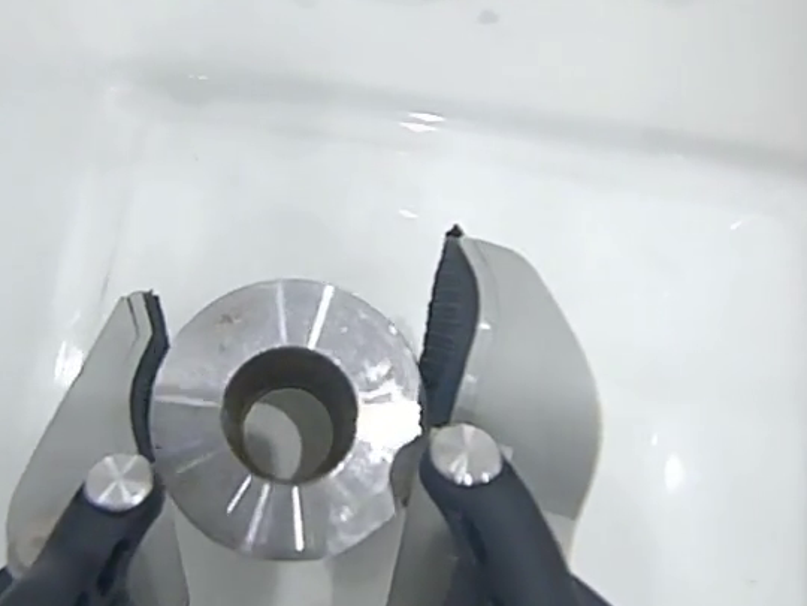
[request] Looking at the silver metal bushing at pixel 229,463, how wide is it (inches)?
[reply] It measures about 1.4 in.
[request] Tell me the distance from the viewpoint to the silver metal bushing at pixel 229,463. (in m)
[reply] I'd say 0.097 m.
